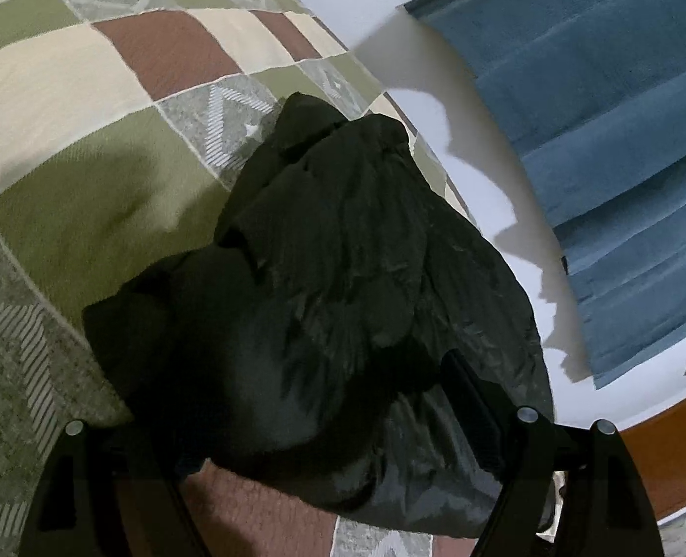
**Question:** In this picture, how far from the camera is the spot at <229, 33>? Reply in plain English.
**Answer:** The estimated depth of the spot at <229, 33> from the camera is 19.1 centimetres.

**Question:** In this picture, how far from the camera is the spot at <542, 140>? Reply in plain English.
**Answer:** The estimated depth of the spot at <542, 140> from the camera is 44.6 centimetres.

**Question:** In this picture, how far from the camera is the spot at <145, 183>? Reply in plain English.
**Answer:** The estimated depth of the spot at <145, 183> from the camera is 10.3 centimetres.

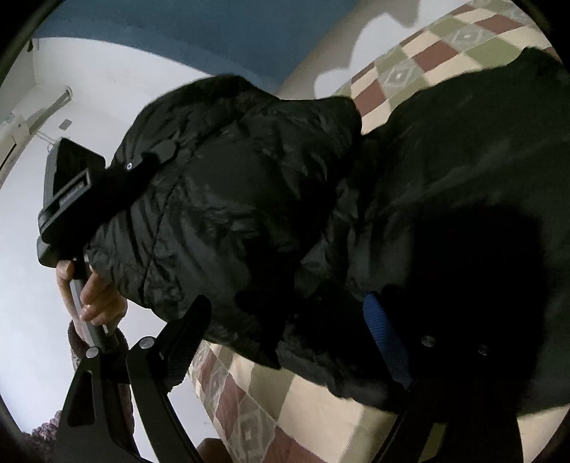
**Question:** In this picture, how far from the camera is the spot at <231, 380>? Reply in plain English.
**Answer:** The estimated depth of the spot at <231, 380> from the camera is 37.0 centimetres.

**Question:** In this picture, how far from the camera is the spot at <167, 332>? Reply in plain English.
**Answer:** The estimated depth of the spot at <167, 332> from the camera is 7.8 centimetres.

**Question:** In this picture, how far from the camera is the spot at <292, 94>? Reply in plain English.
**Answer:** The estimated depth of the spot at <292, 94> from the camera is 61.0 centimetres.

